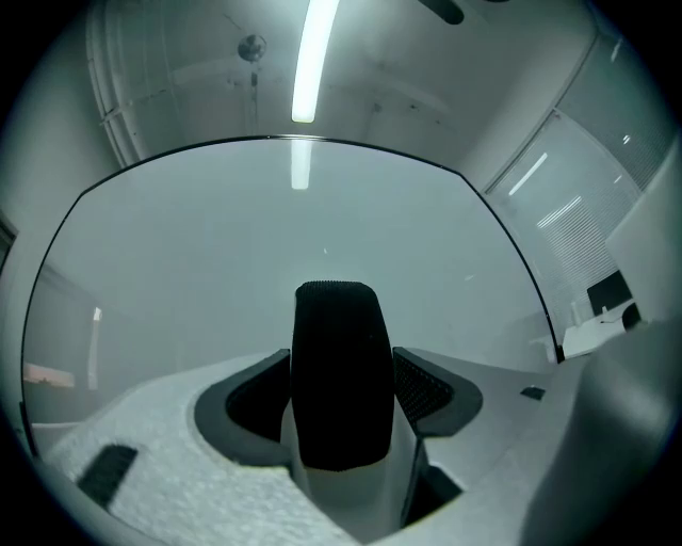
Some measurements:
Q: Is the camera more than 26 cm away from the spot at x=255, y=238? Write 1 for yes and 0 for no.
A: 0
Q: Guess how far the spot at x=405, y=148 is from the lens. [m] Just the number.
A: 1.834
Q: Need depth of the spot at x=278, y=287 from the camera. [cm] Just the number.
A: 11.7
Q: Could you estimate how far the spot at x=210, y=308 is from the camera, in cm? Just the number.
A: 9.7
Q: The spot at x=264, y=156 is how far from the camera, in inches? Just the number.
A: 8.0
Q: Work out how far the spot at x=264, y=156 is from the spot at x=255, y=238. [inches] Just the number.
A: 6.6
